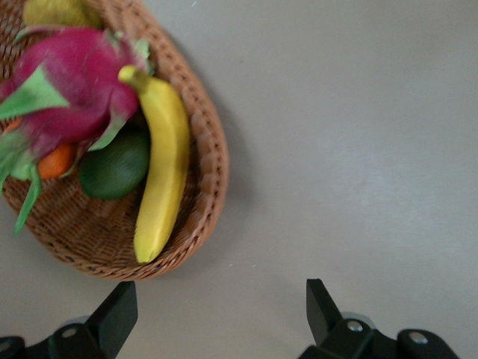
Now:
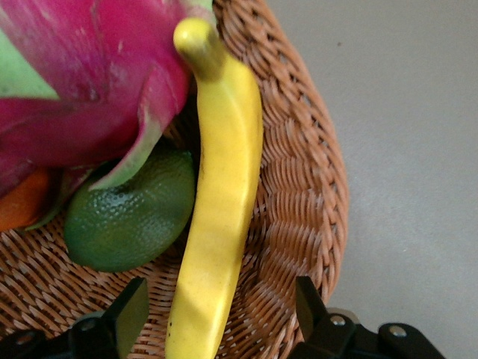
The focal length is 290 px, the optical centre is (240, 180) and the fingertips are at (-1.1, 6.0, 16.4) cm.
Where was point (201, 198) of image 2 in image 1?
[152, 156]
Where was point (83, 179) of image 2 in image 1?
[87, 147]
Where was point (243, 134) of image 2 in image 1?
[167, 120]
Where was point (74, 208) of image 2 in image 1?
[83, 164]
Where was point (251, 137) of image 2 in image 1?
[173, 122]
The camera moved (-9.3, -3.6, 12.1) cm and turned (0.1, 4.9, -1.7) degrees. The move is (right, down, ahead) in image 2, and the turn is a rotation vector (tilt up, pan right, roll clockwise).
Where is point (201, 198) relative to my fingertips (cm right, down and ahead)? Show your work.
Same point in image 1: (152, 156)
Lens distortion: small
Without the rotation = (152, 156) rotated by (-0.1, -4.9, 1.7) degrees = (125, 153)
Shift in x = 125 - 201 = -76 px
Pixels from centre = 125 - 240 = -115 px
Depth = (focal length * move right - pixels from centre * move ahead) / shift = (290 * (-9.3) - (-115) * 12.1) / (-76) = (-2697 - (-1391.5)) / (-76) = -1305.5 / (-76) = 17.2 cm
Right of the camera = (x - centre x) * depth / focal length = (201 - 240) * 17.2 / 290 = -2.3 cm
Down from the camera = (y - centre y) * depth / focal length = (198 - 180) * 17.2 / 290 = 1.1 cm
Offset = (right, down, depth) - fingertips = (-2.3, 1.1, 17.2) - (-1.1, 6.0, 16.4) = (-1.2, -4.9, 0.8) cm
Between the fingers? no
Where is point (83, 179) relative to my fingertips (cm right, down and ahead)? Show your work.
Same point in image 1: (87, 147)
Lens distortion: small
Without the rotation = (87, 147) rotated by (-0.1, -4.9, 1.7) degrees = (55, 141)
Shift in y = 141 - 179 = -38 px
Pixels from centre = 141 - 180 = -39 px
Depth = (focal length * move down - pixels from centre * move ahead) / shift = (290 * (-3.6) - (-39) * 12.1) / (-38) = (-1044 - (-471.9)) / (-38) = -572.1 / (-38) = 15.1 cm
Right of the camera = (x - centre x) * depth / focal length = (83 - 240) * 15.1 / 290 = -8.2 cm
Down from the camera = (y - centre y) * depth / focal length = (179 - 180) * 15.1 / 290 = -0.1 cm
Offset = (right, down, depth) - fingertips = (-8.2, -0.1, 15.1) - (-1.1, 6.0, 16.4) = (-7.1, -6.1, -1.3) cm
Between the fingers? no
